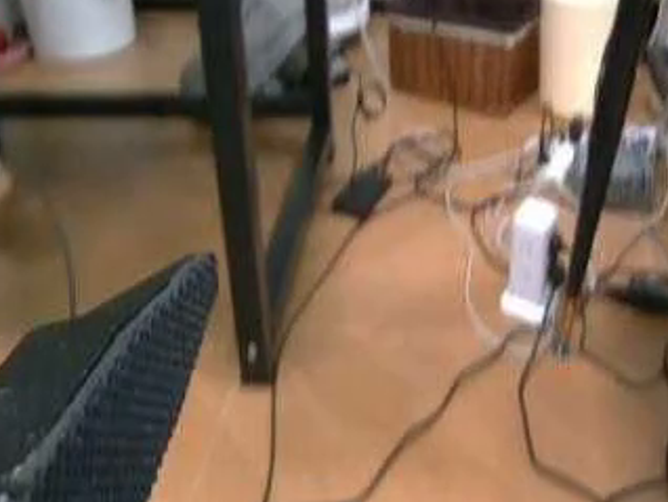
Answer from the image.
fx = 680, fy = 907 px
What depth would a depth sensor at the camera report for pixel (244, 179)?
About 1.050 m.

Along the viewing direction, how far away is pixel (551, 78)?
About 1.849 m.

Checking: how far is pixel (666, 393) from my camera right now?
About 1.088 m.

Which is nearer to the camera, would you say: pixel (461, 339) or pixel (414, 448)?
Pixel (414, 448).

